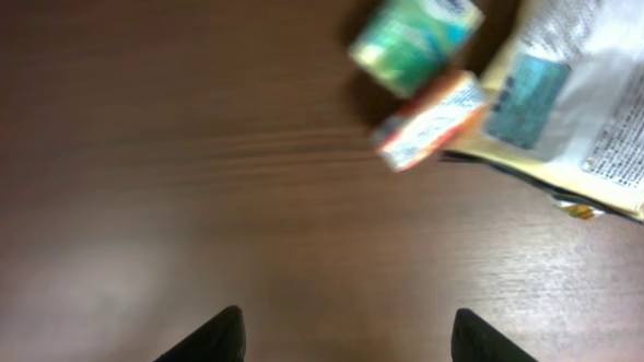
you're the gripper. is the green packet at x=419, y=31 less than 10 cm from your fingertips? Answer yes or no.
no
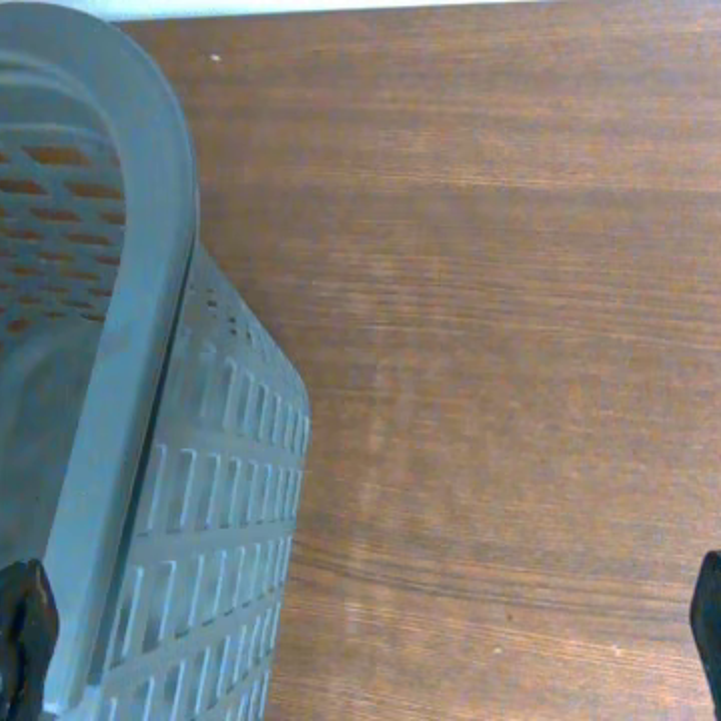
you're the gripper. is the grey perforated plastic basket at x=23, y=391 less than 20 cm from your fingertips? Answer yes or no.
no
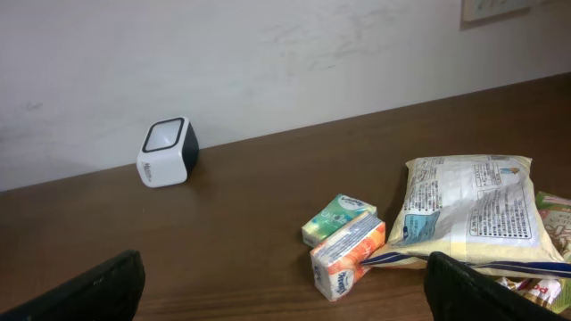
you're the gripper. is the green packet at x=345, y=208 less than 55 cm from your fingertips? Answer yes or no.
yes
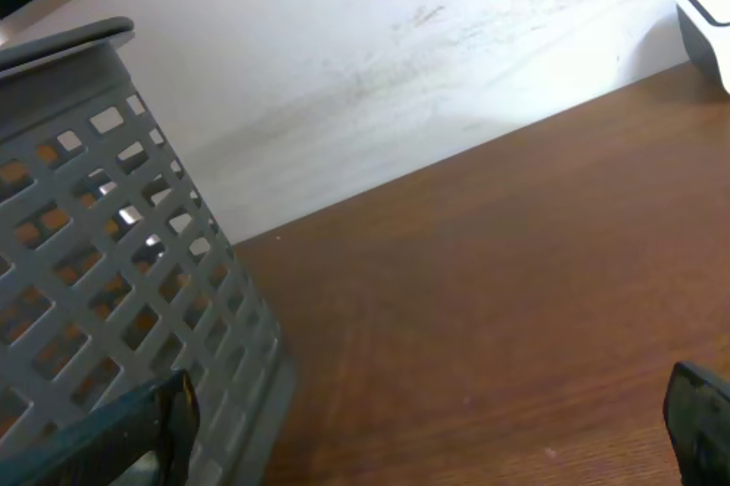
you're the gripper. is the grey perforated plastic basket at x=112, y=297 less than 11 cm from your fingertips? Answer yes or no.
no
